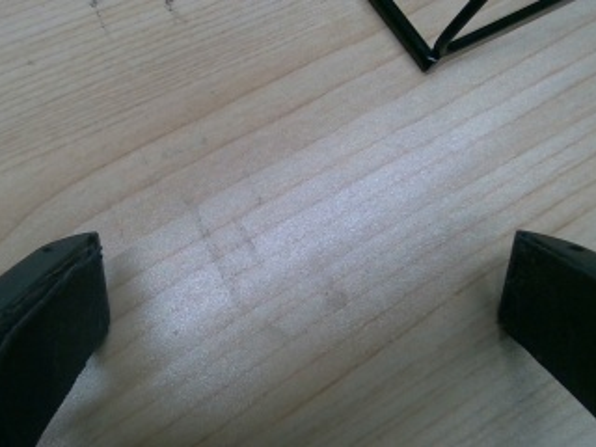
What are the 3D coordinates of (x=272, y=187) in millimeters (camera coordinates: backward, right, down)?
(-109, -7, -10)

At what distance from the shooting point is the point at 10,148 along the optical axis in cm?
10.6

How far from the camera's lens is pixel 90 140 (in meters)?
0.109

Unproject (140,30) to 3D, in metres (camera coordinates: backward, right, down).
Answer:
(-0.120, -0.049, -0.060)

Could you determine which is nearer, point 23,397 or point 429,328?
point 23,397

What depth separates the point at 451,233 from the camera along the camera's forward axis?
0.359ft

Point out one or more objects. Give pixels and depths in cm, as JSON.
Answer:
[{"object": "rack", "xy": [449, 32], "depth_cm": 11.3}]

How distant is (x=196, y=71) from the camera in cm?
11.7

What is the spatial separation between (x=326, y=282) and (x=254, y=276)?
1.8cm

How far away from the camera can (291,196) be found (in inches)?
4.29

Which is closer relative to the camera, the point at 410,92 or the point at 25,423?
the point at 25,423

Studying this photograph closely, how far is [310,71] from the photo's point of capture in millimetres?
120

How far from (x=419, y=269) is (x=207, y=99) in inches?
2.94

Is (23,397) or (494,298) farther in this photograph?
(494,298)

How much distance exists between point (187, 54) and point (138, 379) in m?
0.092

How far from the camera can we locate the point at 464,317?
10.3cm

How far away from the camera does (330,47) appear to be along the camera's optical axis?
4.84 inches
